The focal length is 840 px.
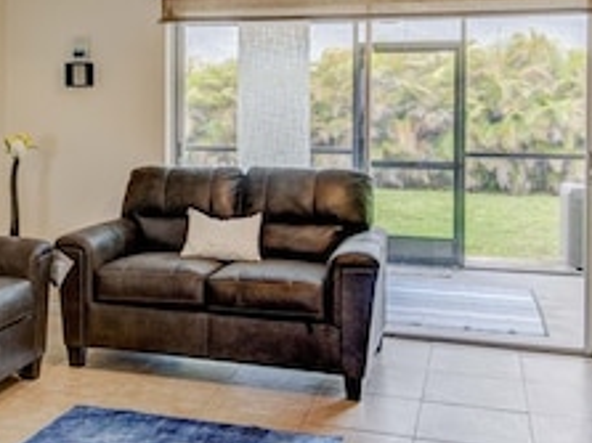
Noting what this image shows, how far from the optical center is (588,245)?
499 centimetres

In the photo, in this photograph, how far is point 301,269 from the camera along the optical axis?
4.35 m

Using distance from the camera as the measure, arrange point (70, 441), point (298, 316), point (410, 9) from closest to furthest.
point (70, 441) → point (298, 316) → point (410, 9)

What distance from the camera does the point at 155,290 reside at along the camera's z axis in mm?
4273

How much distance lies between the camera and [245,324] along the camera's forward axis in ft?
13.8

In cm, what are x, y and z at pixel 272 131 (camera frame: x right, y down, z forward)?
(-16, -57, 526)

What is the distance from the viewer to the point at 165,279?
14.0 ft

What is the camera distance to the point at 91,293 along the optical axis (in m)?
4.35

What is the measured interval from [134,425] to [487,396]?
5.57 feet

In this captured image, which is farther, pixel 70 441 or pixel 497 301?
pixel 497 301

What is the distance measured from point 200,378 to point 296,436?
2.78ft

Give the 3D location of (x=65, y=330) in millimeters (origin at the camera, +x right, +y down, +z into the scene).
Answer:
(-1223, 568, 4405)

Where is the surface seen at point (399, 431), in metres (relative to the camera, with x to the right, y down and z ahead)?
(0.42, 0.87, 3.80)

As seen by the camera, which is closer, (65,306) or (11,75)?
(65,306)

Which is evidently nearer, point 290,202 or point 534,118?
point 290,202

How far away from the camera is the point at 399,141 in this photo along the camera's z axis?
654 cm

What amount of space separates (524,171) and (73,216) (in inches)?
138

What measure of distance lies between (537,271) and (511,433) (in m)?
3.40

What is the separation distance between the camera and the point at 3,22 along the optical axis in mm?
5498

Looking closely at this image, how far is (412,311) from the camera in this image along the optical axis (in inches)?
226

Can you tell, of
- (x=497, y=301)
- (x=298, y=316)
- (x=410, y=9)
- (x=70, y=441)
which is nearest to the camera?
(x=70, y=441)

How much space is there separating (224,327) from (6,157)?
2340mm

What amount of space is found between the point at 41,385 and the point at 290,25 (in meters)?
2.57
